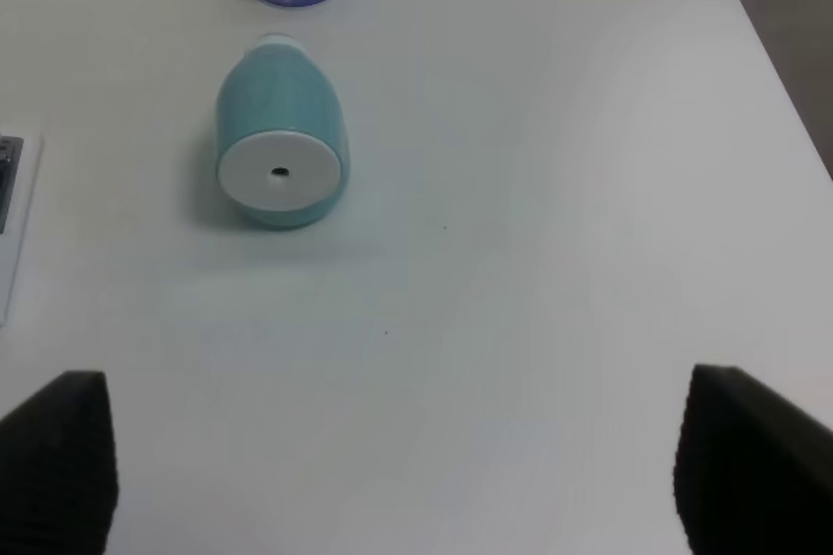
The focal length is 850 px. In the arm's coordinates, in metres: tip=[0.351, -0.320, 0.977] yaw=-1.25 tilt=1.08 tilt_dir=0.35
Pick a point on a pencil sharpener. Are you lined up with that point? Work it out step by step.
Pencil sharpener: pixel (278, 149)
Where the gripper would land, going straight down: below the image
Gap right in the image ≈ -0.057 m
Gap up in the image ≈ 0.224 m
Image right, in the arm's axes = (cos(yaw), sin(yaw)) = (cos(-1.25), sin(-1.25)) = (0.315, -0.949)
Image up, in the arm's axes = (-sin(yaw), cos(yaw)) = (0.949, 0.315)
Move = gap right × image right + gap up × image up = -0.057 × (0.315, -0.949) + 0.224 × (0.949, 0.315) = (0.195, 0.125) m
New position = tip + move = (0.351, -0.320) + (0.195, 0.125) = (0.546, -0.195) m
Distance to move = √(0.195² + 0.125²) = 0.232 m
Lined up (within 0.02 m)? 0.232 ≥ 0.02, so no
